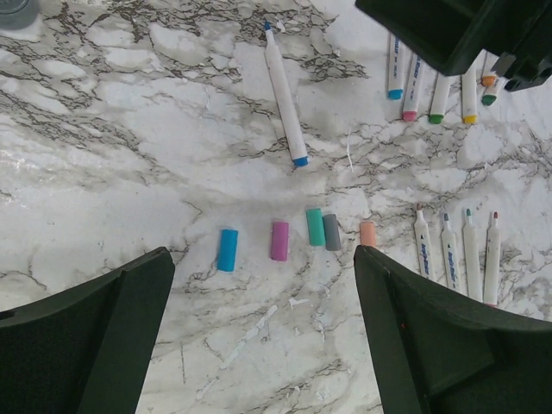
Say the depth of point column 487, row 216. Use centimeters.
About 38.9 centimeters.
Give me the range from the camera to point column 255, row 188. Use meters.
Looks like 0.264 meters.
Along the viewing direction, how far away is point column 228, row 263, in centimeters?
I'd estimate 24.9 centimeters.
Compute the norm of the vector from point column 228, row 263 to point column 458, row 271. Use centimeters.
About 25.4 centimeters, straight-line.
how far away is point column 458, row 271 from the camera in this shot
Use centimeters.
Depth: 35.8 centimeters.
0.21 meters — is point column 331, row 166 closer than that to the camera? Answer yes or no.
no
